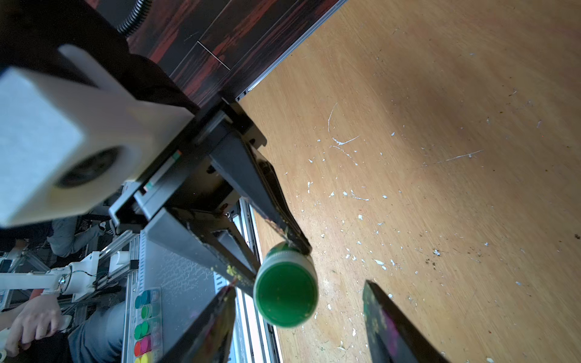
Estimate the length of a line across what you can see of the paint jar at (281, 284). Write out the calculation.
Real size ~ 3.1 cm
Edge pixels: (257, 273), (317, 302)
Apparent size = sqrt((317 - 257)**2 + (302 - 273)**2) = 67 px
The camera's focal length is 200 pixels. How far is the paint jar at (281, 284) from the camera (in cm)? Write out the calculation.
Depth = focal length * real size / apparent size = 200 * 3.1 / 67 = 9.3 cm
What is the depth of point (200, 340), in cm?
6.5
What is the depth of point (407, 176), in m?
0.33
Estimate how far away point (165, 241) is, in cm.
11.3
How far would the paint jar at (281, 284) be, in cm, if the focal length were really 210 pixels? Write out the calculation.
Depth = focal length * real size / apparent size = 210 * 3.1 / 67 = 9.7 cm
